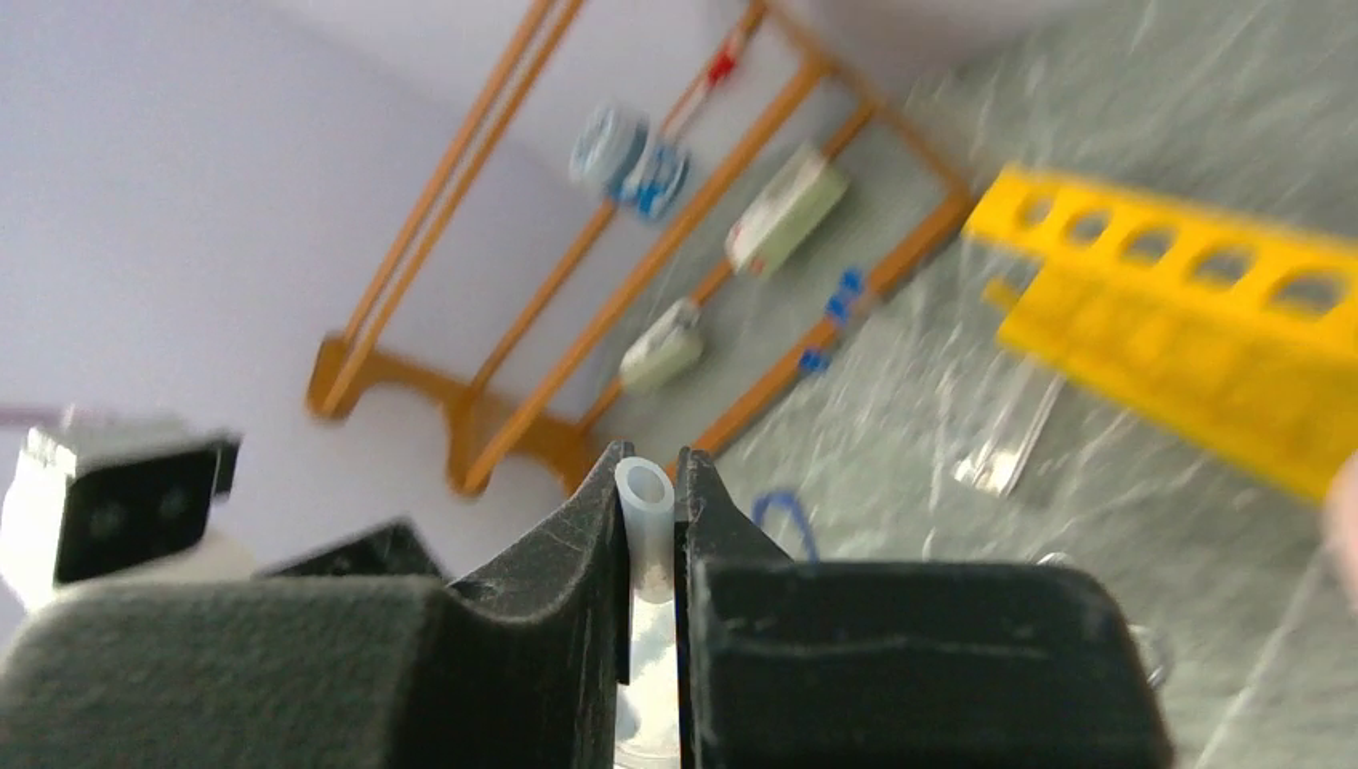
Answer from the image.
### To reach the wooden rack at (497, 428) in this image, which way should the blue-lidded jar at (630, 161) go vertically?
down

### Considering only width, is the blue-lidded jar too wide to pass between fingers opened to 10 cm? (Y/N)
N

